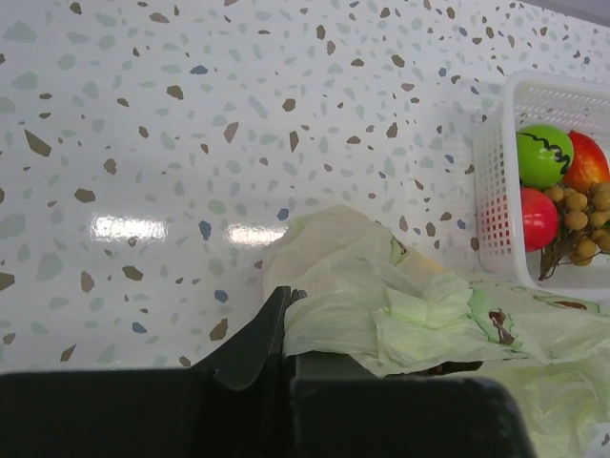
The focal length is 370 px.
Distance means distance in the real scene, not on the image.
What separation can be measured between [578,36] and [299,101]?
1.689 ft

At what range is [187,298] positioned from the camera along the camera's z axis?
0.389 m

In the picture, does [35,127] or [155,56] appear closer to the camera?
[35,127]

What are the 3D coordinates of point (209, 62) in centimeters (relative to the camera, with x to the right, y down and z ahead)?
(-11.8, -19.6, 42.7)

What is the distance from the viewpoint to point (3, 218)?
0.350 metres

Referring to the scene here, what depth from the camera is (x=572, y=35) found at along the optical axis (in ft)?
2.004

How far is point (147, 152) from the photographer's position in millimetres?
396

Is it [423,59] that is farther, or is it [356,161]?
[423,59]

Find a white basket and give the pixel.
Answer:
[496,181]

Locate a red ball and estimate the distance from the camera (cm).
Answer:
(537, 218), 43.4 cm

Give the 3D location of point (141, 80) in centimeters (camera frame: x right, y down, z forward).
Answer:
(-18.6, -16.5, 40.3)

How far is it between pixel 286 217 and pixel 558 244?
1.160ft

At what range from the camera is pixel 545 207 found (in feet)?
1.431

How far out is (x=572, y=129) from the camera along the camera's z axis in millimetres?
533

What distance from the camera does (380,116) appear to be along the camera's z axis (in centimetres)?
48.5

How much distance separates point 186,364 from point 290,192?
21.8 cm

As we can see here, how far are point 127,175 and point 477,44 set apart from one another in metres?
0.518

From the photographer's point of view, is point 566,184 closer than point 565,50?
Yes

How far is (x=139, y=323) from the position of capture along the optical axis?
14.69 inches
